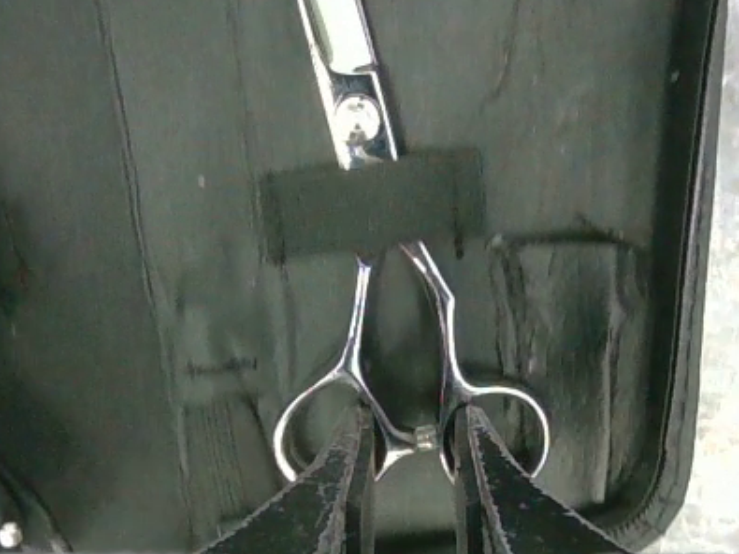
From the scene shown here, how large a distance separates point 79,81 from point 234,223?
37 mm

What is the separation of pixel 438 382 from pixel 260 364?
37 mm

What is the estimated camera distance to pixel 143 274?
0.484 ft

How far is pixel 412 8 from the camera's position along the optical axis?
13.5 cm

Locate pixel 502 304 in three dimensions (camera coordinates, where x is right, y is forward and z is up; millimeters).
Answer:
(27, 145, -6)

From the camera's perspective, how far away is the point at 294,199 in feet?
0.469

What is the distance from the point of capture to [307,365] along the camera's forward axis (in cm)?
15.0

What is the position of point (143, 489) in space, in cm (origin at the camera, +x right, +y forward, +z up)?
(-4.8, 15.7, -4.5)

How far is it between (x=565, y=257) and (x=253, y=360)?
0.217 ft

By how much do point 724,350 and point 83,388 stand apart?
0.133 metres

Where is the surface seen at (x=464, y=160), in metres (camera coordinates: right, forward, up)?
(0.018, 0.139, 0.022)

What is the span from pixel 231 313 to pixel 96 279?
2.6cm

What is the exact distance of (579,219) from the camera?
0.463ft

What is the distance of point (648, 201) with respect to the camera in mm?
140

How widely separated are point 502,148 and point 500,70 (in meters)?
0.014

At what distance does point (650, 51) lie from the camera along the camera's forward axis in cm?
13.4

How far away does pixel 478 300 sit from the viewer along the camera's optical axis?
14.6 centimetres

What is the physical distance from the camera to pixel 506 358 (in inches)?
5.83
